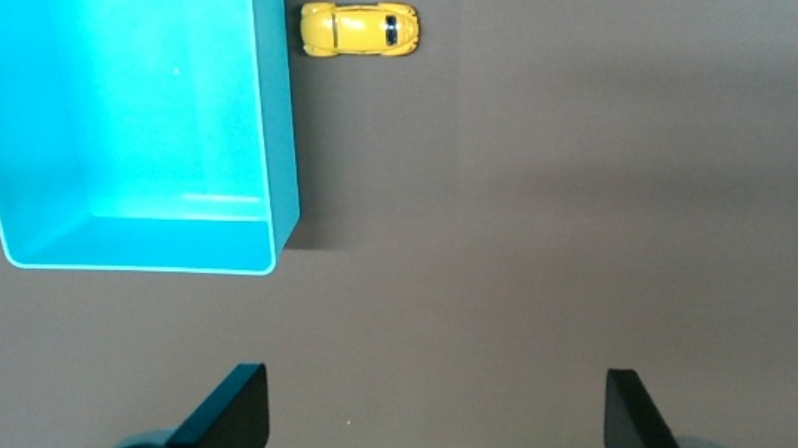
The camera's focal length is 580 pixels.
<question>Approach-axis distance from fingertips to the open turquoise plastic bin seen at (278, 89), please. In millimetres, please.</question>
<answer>About 352 millimetres.</answer>
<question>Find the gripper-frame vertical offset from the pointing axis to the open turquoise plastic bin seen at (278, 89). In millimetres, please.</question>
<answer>Up by 115 millimetres.</answer>
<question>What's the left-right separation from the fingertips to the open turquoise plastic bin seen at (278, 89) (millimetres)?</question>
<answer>Left by 162 millimetres.</answer>
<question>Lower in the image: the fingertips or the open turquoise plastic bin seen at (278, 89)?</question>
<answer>The fingertips.</answer>
